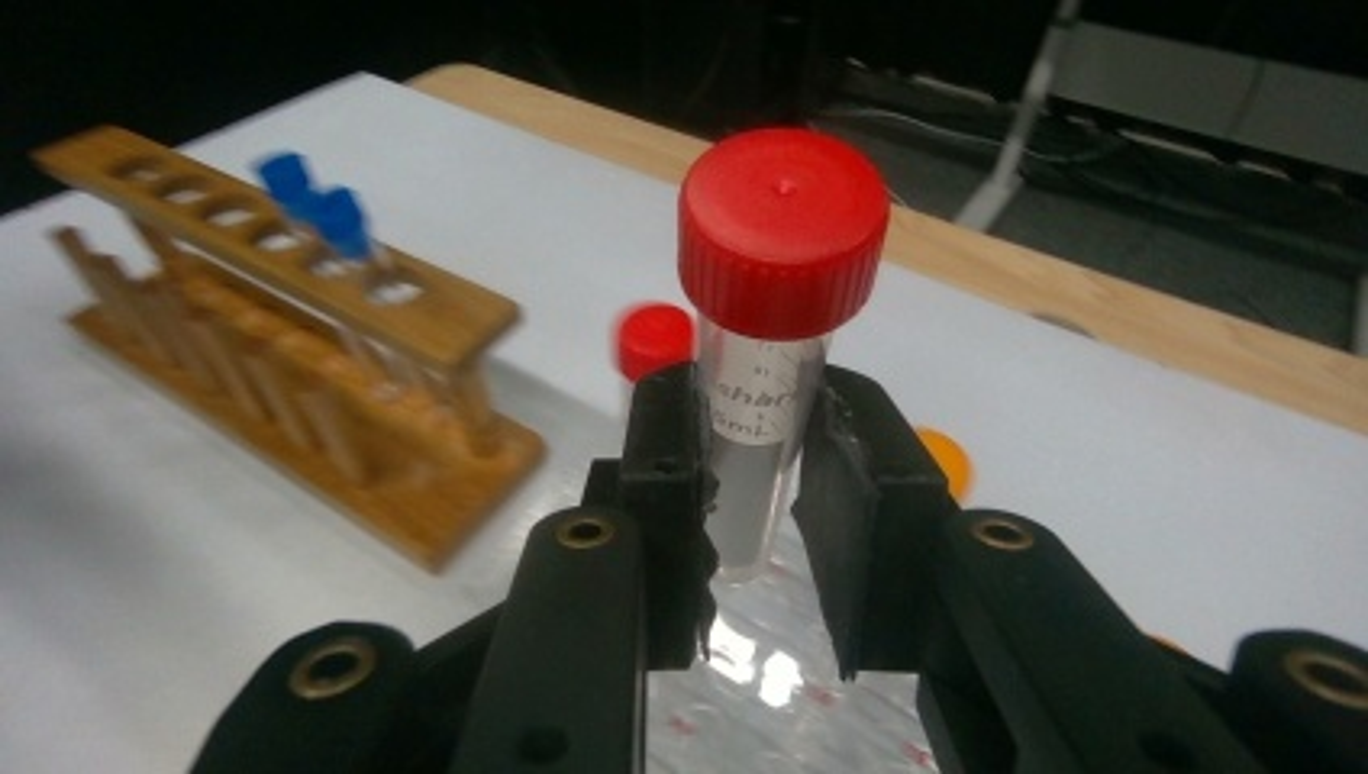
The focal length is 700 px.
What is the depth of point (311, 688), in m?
0.054
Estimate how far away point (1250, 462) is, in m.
0.310
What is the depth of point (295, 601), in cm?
25.3
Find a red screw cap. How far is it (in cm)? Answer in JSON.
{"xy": [782, 195], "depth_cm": 5.7}
